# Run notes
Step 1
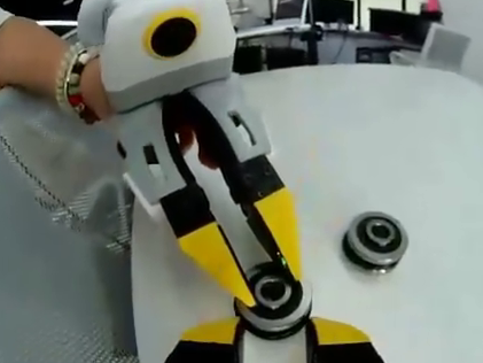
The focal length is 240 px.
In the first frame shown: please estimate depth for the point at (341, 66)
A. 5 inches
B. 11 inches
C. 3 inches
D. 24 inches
D. 24 inches
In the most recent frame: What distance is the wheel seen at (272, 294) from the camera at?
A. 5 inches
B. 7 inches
A. 5 inches
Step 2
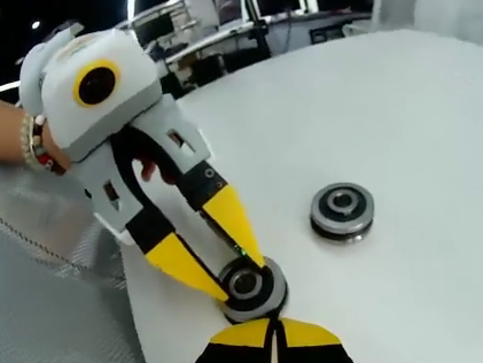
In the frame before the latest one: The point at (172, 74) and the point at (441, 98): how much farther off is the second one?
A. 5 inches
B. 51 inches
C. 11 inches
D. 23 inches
C. 11 inches
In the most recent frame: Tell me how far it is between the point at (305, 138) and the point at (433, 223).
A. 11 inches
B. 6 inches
B. 6 inches
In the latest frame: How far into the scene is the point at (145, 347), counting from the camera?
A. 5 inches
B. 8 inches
A. 5 inches
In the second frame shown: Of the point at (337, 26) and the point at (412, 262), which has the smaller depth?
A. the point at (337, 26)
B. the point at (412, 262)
B. the point at (412, 262)
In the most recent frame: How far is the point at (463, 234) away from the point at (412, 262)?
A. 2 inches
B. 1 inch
A. 2 inches
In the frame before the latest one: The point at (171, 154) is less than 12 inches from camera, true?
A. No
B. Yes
B. Yes
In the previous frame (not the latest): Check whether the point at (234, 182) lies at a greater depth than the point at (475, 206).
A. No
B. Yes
A. No
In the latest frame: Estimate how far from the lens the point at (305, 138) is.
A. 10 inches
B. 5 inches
A. 10 inches
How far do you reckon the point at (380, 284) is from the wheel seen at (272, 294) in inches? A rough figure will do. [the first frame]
3 inches
